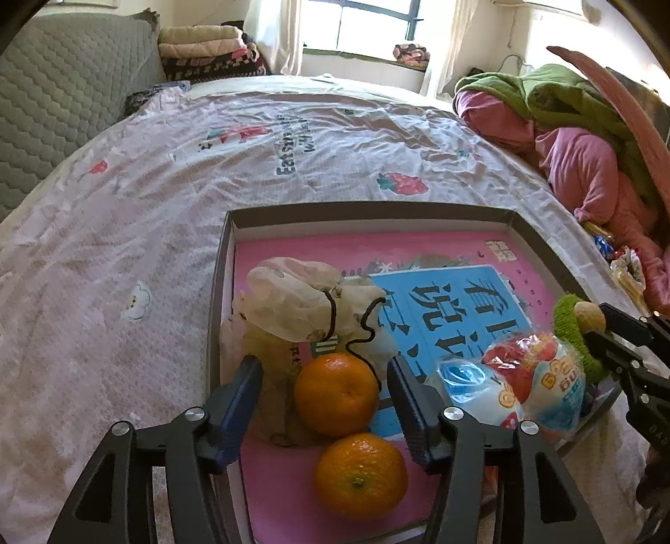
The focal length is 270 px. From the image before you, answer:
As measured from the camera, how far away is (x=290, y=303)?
11.7 centimetres

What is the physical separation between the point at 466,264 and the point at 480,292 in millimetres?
33

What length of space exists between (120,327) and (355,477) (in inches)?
6.43

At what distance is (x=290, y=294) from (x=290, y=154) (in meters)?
0.28

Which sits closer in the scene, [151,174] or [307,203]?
[307,203]

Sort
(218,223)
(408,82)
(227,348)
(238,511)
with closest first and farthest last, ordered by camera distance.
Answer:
(238,511) → (227,348) → (218,223) → (408,82)

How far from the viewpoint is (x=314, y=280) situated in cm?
13.1

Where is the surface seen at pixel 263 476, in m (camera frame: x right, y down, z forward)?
(-0.033, 0.096, 0.097)

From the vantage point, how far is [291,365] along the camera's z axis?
0.11 m

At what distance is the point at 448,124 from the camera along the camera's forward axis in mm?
616

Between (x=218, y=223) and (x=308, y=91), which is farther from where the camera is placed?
(x=308, y=91)

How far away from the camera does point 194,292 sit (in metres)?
0.17

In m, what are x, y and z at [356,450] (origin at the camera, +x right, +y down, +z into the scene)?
(0.009, 0.069, 0.087)

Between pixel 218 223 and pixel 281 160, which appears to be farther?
pixel 281 160

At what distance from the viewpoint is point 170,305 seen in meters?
0.15

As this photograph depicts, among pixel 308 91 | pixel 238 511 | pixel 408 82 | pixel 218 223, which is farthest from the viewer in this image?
pixel 408 82

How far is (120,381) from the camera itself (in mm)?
110

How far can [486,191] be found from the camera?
36.2 cm

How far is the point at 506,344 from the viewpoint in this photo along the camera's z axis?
5.31 inches

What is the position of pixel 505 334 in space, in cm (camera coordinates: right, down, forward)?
(13.0, 4.5, 17.1)

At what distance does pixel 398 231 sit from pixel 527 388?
0.17m

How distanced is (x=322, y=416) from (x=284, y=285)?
0.197 ft

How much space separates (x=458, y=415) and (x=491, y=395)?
1.15 inches
